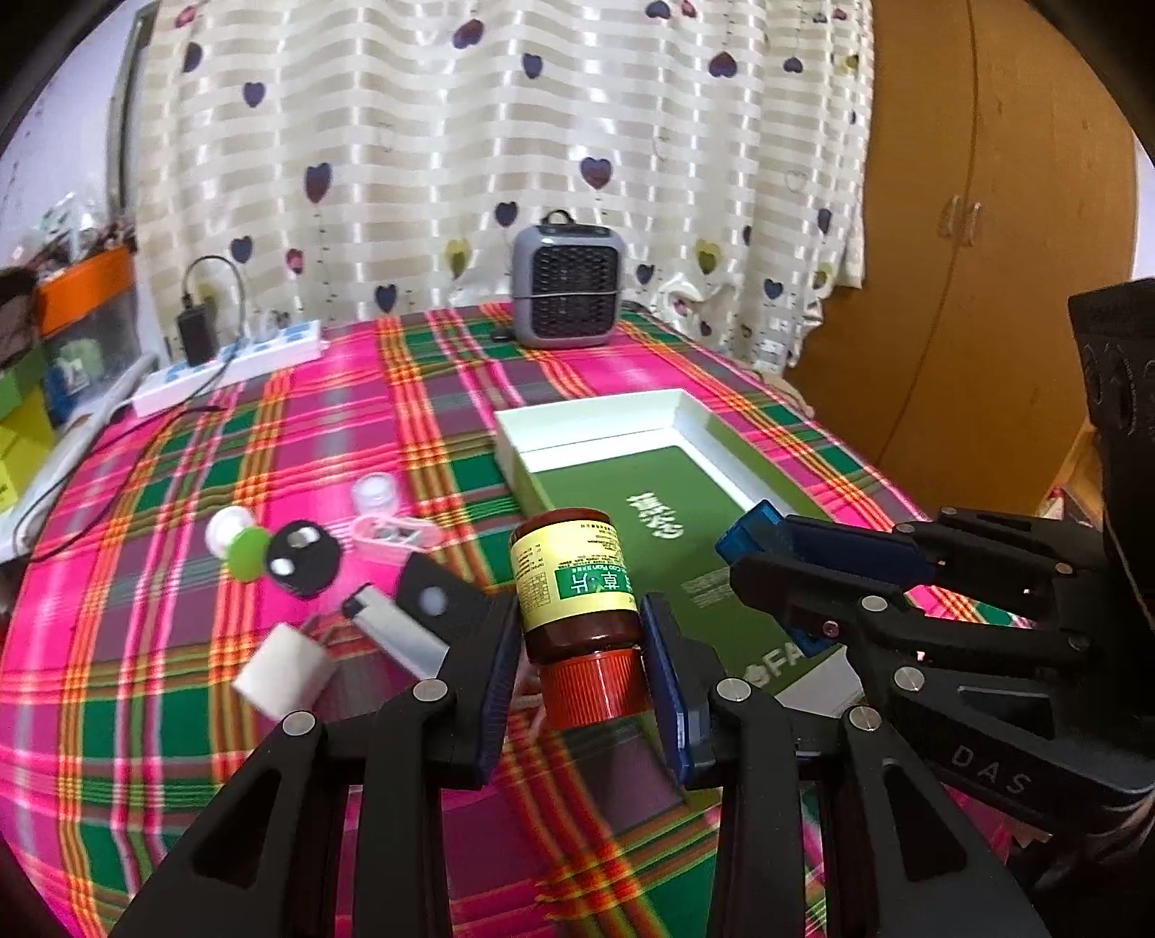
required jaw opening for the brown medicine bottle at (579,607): 0.029 m
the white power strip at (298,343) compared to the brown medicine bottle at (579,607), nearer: the brown medicine bottle
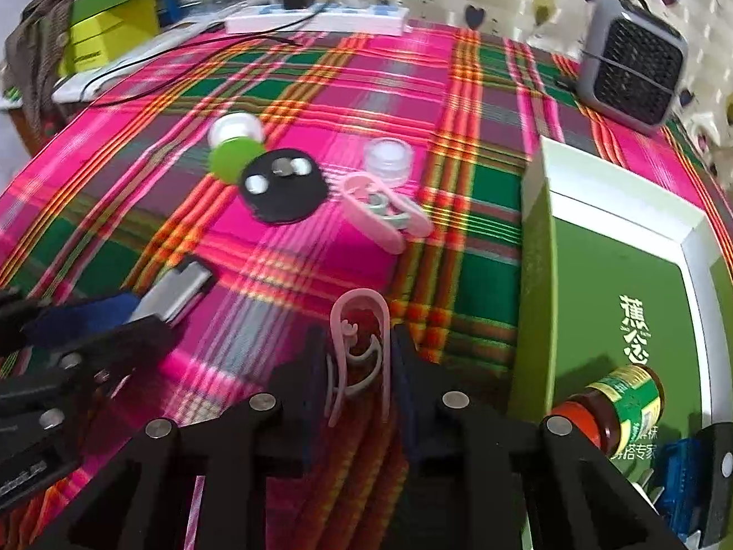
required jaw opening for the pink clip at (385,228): 0.025 m
